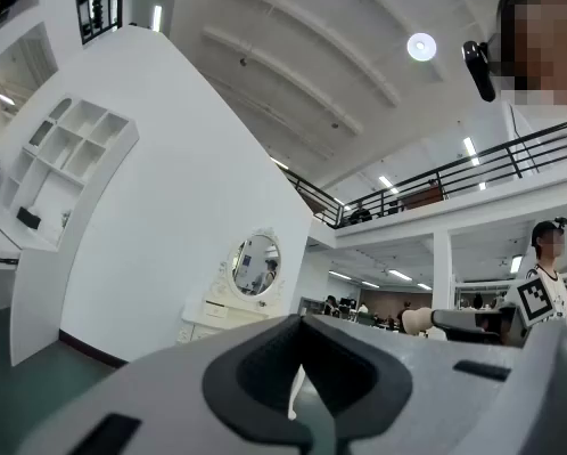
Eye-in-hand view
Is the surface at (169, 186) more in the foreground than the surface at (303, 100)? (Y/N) Y.
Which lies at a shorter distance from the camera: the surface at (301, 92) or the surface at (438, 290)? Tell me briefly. The surface at (438, 290).
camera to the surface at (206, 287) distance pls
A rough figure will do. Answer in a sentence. Its depth is about 4 ft.
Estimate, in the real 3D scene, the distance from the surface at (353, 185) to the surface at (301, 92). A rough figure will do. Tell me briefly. Roughly 14 ft.
